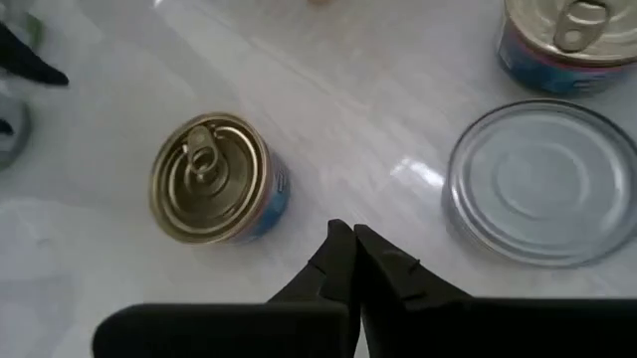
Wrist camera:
Query: Which of these is closer to the viewer: the spot at pixel [250, 92] or the spot at pixel [4, 85]?
Result: It's the spot at pixel [250, 92].
Query: what depth is the spot at pixel [84, 291] at
Result: About 27.0 centimeters.
Query: Compare the depth of the spot at pixel [40, 196] and the spot at pixel [521, 41]; which is closer to the camera?
Result: The spot at pixel [521, 41] is closer.
Query: For the spot at pixel [583, 68] and the spot at pixel [331, 253], which is farther from the camera?
Result: The spot at pixel [583, 68] is deeper.
Query: how far is the spot at pixel [583, 68] from the spot at pixel [521, 41] in real life
Result: Roughly 3.3 centimeters in a straight line.
Query: Give the 3D distance separating the spot at pixel [331, 253] and the spot at pixel [250, 92].
Result: My estimate is 21.8 centimeters.
Query: Checking: how far is the spot at pixel [40, 196] from the spot at pixel [4, 85]?
Result: My estimate is 18.1 centimeters.
